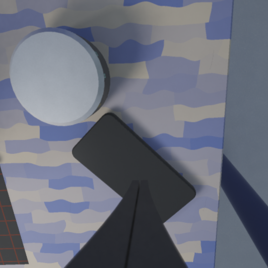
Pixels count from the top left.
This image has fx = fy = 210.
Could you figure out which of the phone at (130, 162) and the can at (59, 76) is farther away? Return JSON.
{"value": "phone"}
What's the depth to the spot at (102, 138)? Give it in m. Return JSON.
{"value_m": 0.227}
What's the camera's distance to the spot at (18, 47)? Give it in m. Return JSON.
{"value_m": 0.182}
